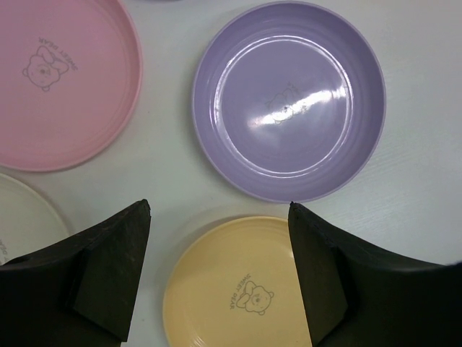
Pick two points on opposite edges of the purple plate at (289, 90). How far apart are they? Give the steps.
True size ≈ 20.0 cm
Opposite edges: (193, 101), (385, 101)
Apparent size = 385 - 193 = 192 px
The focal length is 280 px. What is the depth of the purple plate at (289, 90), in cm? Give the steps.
Depth = focal length · true size / apparent size = 280 · 20.0 / 192 = 29.2 cm
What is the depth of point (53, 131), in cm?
28.1
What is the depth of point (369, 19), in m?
0.306
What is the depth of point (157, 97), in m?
0.292
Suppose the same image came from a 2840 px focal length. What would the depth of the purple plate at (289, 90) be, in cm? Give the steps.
Depth = focal length · true size / apparent size = 2840 · 20.0 / 192 = 295.8 cm
